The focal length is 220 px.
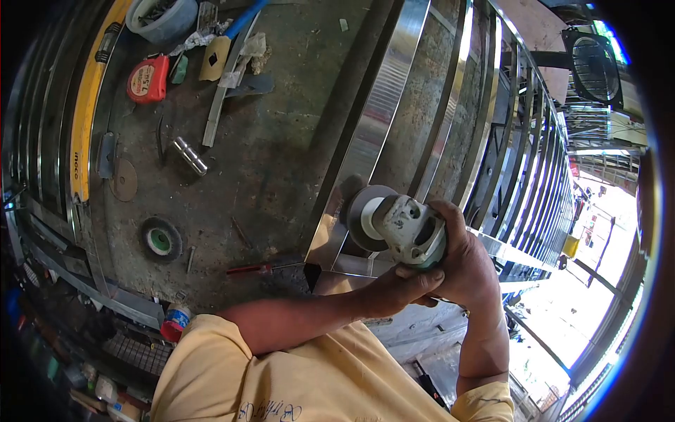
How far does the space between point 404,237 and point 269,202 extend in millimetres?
236

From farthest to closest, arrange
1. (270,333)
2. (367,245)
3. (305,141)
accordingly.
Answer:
(305,141) → (367,245) → (270,333)

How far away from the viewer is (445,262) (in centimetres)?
22.3

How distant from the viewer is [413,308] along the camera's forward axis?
5.784ft

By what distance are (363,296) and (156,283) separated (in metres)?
0.438

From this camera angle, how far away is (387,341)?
173.2 centimetres

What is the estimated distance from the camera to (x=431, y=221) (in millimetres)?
235

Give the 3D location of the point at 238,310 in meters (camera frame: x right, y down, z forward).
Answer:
(-0.121, 0.152, 0.261)

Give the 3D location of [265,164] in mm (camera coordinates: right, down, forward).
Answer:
(-99, -63, 350)

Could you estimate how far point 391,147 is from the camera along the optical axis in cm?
39.2

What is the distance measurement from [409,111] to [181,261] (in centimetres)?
54.5

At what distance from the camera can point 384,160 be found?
1.303 ft

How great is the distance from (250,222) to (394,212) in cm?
25.3

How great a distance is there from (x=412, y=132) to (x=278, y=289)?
0.426m

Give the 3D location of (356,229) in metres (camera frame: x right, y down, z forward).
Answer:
(0.044, 0.037, 0.298)

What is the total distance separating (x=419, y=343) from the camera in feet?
6.675

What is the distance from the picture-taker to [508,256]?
3.062ft

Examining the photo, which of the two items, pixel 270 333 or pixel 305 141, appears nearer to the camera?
pixel 270 333

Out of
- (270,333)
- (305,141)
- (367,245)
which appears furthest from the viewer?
(305,141)

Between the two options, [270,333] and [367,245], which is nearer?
[270,333]

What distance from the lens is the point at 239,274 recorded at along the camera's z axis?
393 mm

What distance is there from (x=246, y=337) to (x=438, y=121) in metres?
0.457
